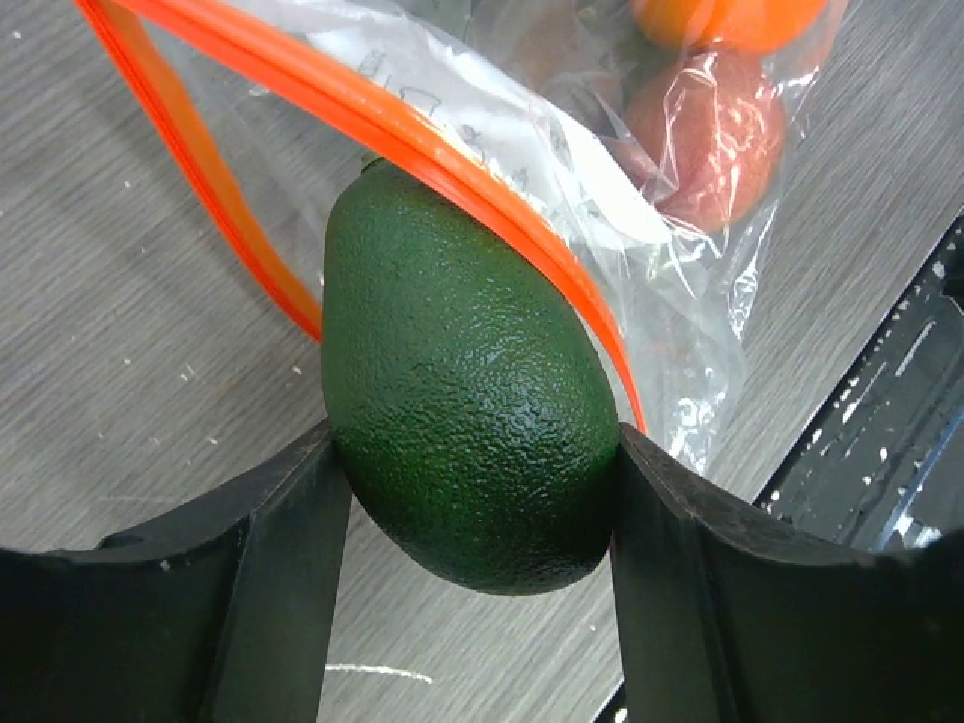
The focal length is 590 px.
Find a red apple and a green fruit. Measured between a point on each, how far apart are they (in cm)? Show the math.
Red apple: at (708, 121), depth ≈ 19.6 cm
Green fruit: at (470, 398), depth ≈ 11.0 cm
Difference in the image plane ≈ 11.7 cm
Depth difference = 19.6 - 11.0 = 8.6 cm
Straight-line distance = √(difference in the image plane² + depth difference²) = √(11.7² + 8.6²) = 14.5 cm
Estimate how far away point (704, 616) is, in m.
0.076
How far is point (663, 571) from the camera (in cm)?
9.3
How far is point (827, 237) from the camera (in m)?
0.277
